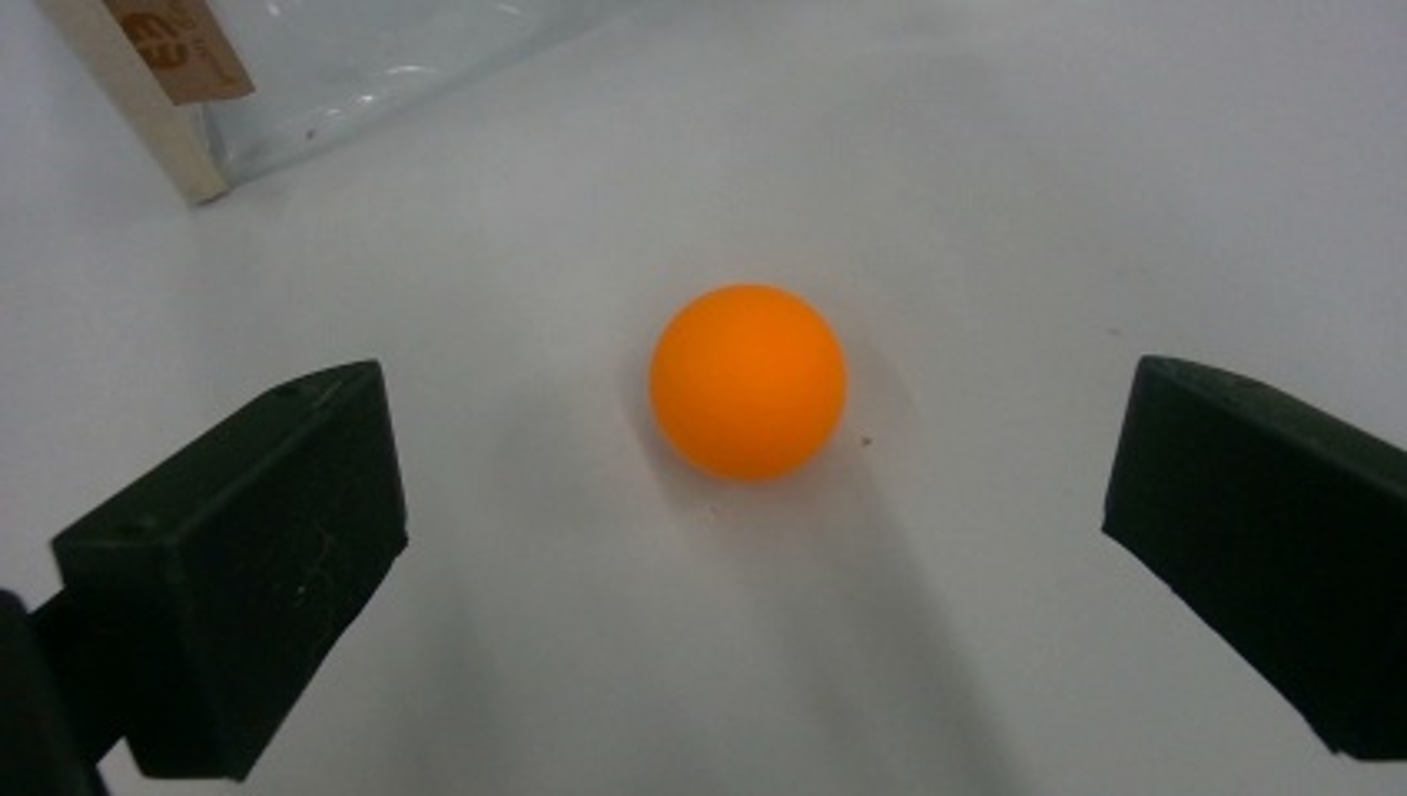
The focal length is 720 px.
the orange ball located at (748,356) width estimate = 0.04 meters.
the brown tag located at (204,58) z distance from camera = 0.16 meters.
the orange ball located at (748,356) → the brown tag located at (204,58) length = 0.14 meters.
